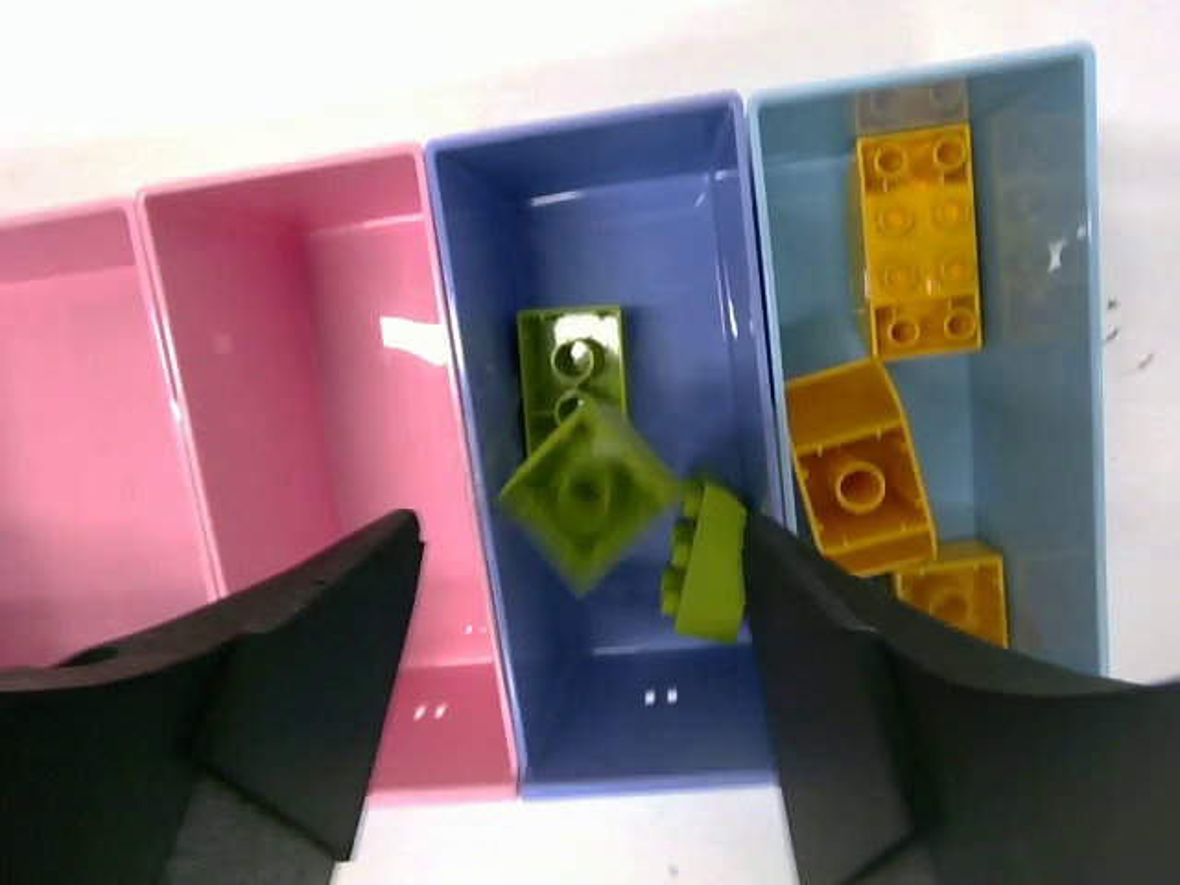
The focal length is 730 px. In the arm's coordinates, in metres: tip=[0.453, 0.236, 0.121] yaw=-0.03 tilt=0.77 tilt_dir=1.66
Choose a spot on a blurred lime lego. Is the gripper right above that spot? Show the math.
Blurred lime lego: pixel (589, 489)
Spot straight below the gripper: (607, 487)
Offset right in the picture ≈ -0.005 m
Offset up in the picture ≈ 0.000 m
Picture right, in the arm's axes = (cos(yaw), sin(yaw)) = (cos(-0.03), sin(-0.03)) = (1.000, -0.030)
Picture up, in the arm's axes = (-sin(yaw), cos(yaw)) = (0.030, 1.000)
Move = offset right × picture right + offset up × picture up = -0.005 × (1.000, -0.030) + 0.000 × (0.030, 1.000) = (-0.005, 0.000) m
New position = tip + move = (0.453, 0.236) + (-0.005, 0.000) = (0.448, 0.236) m
Length of the move = √((-0.005)² + 0.000²) = 0.005 m
Lined up (within 0.02 m)? 0.005 < 0.02, so yes
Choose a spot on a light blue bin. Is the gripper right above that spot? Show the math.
Light blue bin: pixel (1061, 369)
Spot straight below the gripper: (607, 487)
Offset right in the picture ≈ 0.113 m
Offset up in the picture ≈ 0.033 m
Picture right, in the arm's axes = (cos(yaw), sin(yaw)) = (cos(-0.03), sin(-0.03)) = (1.000, -0.030)
Picture up, in the arm's axes = (-sin(yaw), cos(yaw)) = (0.030, 1.000)
Move = offset right × picture right + offset up × picture up = 0.113 × (1.000, -0.030) + 0.033 × (0.030, 1.000) = (0.114, 0.030) m
New position = tip + move = (0.453, 0.236) + (0.114, 0.030) = (0.567, 0.266) m
Length of the move = √(0.114² + 0.030²) = 0.118 m
Lined up (within 0.02 m)? 0.118 ≥ 0.02, so no
